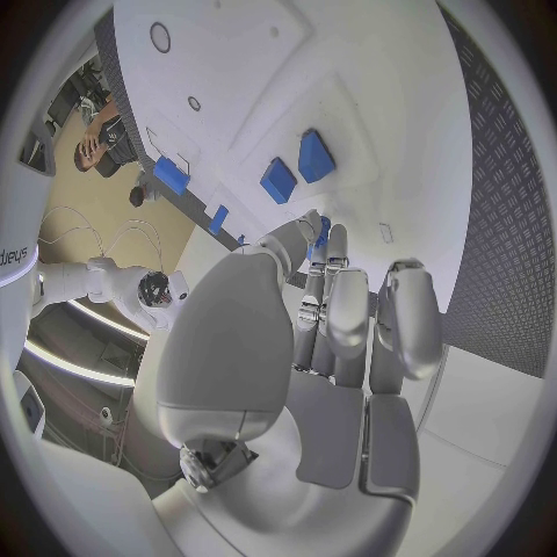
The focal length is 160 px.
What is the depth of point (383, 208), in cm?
9.5
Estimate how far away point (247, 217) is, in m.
0.217
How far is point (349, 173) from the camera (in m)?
0.083
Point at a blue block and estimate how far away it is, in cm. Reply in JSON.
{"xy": [316, 161], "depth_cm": 7.4}
